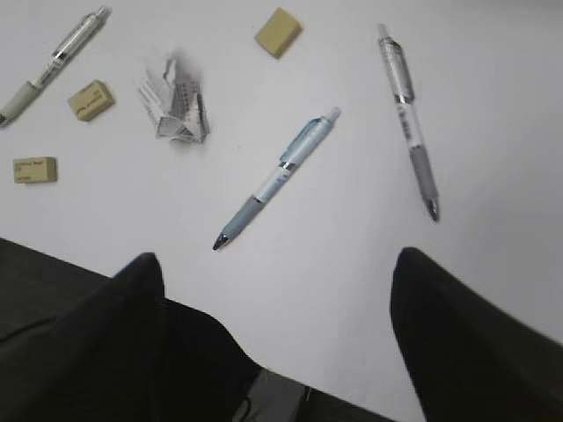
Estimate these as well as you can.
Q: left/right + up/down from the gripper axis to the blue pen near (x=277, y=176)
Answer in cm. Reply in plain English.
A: Shift 0.2cm right and 4.9cm down.
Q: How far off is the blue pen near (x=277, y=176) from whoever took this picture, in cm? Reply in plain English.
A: Maybe 32.7cm.
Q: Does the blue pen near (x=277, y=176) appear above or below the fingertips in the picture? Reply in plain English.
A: In the picture, the blue pen near (x=277, y=176) is above the fingertips.
